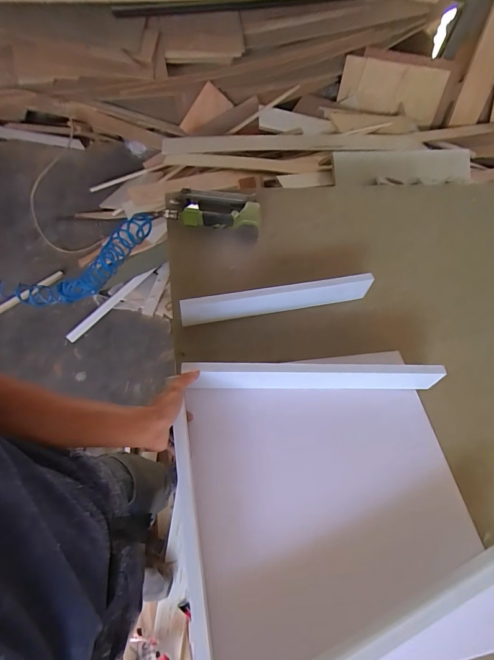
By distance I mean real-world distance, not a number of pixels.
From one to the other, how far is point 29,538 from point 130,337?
1313 millimetres

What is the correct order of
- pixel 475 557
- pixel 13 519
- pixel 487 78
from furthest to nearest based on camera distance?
pixel 487 78, pixel 475 557, pixel 13 519

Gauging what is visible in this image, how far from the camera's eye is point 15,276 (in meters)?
1.65

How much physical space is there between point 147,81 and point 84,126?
39.9cm

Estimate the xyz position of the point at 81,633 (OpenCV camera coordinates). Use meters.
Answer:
(-0.167, 0.306, 0.365)

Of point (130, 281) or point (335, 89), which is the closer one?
point (130, 281)

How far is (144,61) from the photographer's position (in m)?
1.70

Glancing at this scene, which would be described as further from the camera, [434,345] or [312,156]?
[312,156]

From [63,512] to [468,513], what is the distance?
0.63m

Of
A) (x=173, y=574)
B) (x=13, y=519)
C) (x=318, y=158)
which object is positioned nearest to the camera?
(x=13, y=519)

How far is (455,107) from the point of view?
6.168 ft

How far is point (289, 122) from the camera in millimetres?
1719

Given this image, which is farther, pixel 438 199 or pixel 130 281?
pixel 130 281

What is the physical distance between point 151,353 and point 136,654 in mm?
966

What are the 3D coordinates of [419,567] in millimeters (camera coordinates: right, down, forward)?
(273, 376, 574)

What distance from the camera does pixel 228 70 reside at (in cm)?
176.6

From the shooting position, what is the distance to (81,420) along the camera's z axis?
0.47 metres

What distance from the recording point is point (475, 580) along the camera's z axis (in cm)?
51.3

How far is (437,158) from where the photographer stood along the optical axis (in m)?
1.34

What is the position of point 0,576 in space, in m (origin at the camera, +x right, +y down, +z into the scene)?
(-0.187, 0.187, 0.275)

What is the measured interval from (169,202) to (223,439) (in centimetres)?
63.6

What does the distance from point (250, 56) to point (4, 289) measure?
5.013 ft

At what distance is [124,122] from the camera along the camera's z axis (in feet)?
6.24
